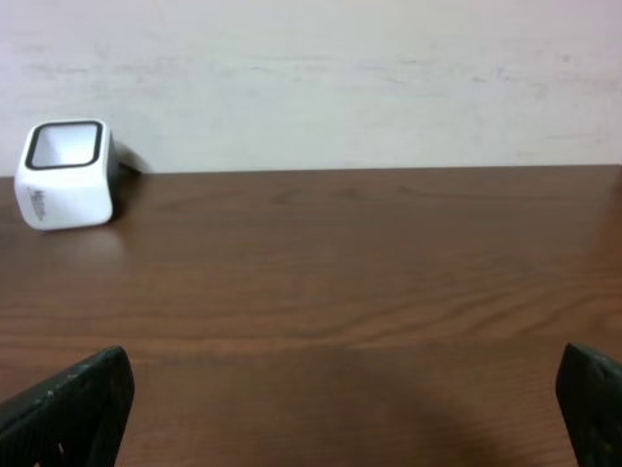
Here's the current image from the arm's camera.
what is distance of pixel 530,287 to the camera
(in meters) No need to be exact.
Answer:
That's 0.37 meters.
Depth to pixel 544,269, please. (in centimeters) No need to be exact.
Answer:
Pixel 544,269 sits about 40 centimeters away.
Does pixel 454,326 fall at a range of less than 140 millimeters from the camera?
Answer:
no
